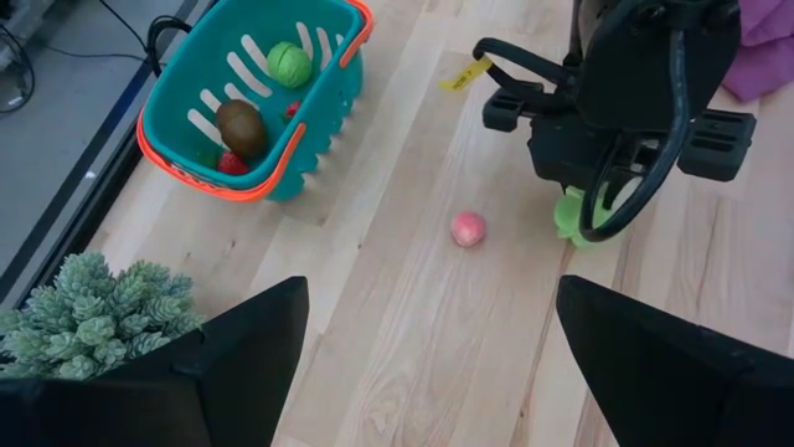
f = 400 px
<question>In the camera image, which side of the green ball at (288, 57), right or left, is the one nearer the gripper?</question>
<answer>right</answer>
<question>If I exchange the positions of the small red ball at (469, 222) and the green ball at (288, 57), which way does the green ball at (288, 57) travel in this photo, right or left?</question>
<answer>right</answer>
